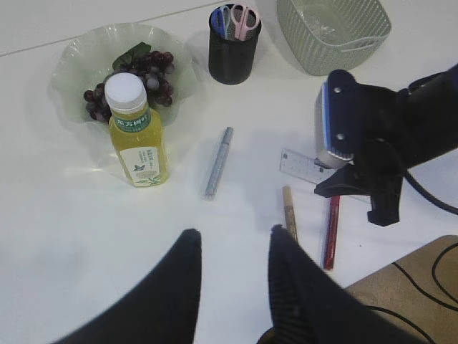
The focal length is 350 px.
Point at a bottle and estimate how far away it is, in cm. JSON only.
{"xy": [136, 125], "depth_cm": 39.2}
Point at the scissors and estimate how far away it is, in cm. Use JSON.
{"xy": [242, 28], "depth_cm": 55.9}
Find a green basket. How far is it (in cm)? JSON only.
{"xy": [331, 35], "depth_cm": 68.4}
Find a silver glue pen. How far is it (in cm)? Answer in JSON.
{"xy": [217, 171], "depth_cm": 53.9}
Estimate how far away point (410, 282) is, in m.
0.561
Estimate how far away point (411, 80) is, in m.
0.669
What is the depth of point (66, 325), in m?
0.441
